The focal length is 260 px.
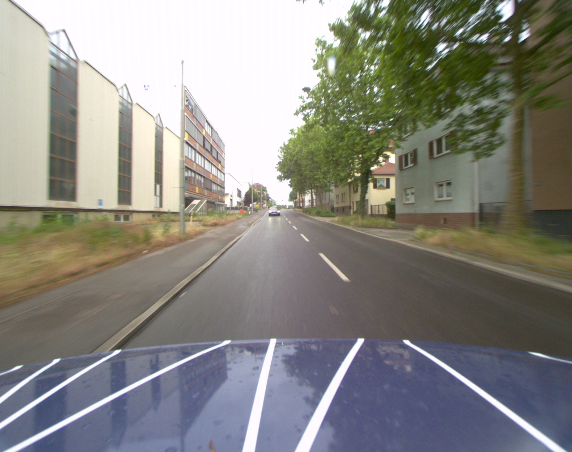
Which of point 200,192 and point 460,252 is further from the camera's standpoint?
point 200,192

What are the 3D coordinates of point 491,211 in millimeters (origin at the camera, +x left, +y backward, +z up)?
(-11983, -15829, 914)

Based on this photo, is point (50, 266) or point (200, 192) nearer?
point (50, 266)

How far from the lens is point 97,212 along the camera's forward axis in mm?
16356

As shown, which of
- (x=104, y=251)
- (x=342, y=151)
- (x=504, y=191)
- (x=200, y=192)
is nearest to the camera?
(x=104, y=251)

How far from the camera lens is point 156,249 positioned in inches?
353

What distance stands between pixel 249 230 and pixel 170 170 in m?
15.3

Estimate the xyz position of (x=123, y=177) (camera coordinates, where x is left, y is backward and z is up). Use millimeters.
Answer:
(12382, -18854, 3710)

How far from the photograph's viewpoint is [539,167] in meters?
11.7

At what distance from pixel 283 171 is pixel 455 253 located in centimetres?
5261

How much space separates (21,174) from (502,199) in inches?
994

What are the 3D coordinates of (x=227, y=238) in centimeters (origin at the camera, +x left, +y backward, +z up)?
(305, -1307, -61)

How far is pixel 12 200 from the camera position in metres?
10.7

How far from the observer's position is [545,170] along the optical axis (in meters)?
11.4

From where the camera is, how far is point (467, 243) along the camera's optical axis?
7615 millimetres

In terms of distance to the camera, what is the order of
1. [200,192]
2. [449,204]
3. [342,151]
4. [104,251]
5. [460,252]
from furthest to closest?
[200,192] > [342,151] > [449,204] > [460,252] > [104,251]

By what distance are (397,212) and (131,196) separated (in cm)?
2366

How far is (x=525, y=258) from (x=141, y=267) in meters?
9.28

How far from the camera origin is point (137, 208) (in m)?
21.0

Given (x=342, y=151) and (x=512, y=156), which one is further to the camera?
(x=342, y=151)

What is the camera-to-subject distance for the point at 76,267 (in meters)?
5.91

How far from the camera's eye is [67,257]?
5700mm

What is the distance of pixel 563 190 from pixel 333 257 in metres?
10.1
